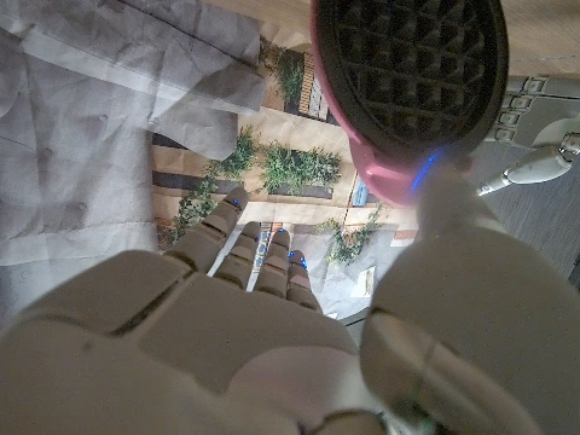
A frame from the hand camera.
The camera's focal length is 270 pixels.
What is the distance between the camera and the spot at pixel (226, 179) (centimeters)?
62.1 cm.
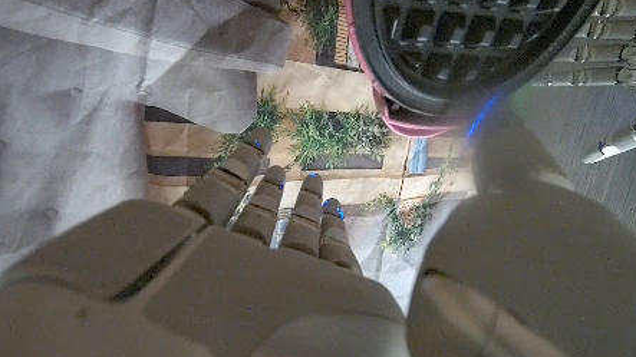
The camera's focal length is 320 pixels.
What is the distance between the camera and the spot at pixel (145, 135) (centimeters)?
49.8 cm.
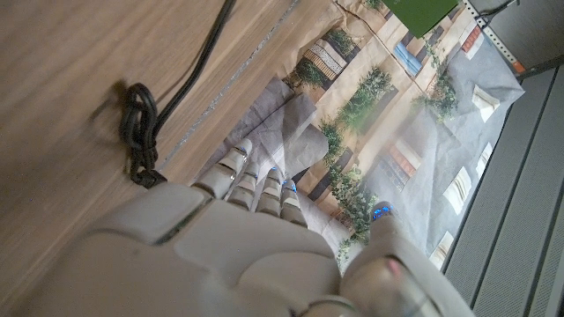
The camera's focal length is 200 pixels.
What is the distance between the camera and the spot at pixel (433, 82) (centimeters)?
73.6 cm.
